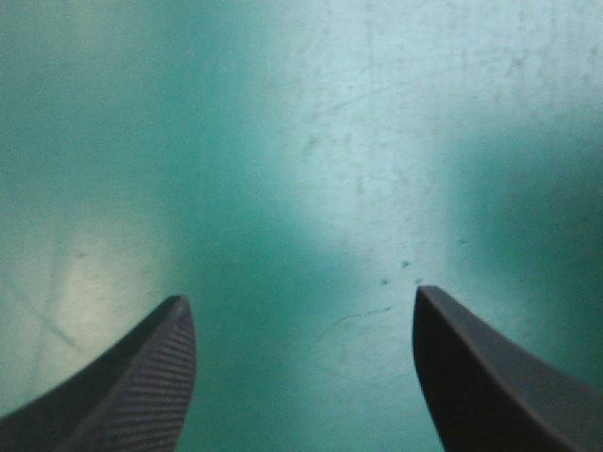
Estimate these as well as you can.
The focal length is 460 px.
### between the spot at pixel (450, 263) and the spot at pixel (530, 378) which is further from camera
spot at pixel (450, 263)

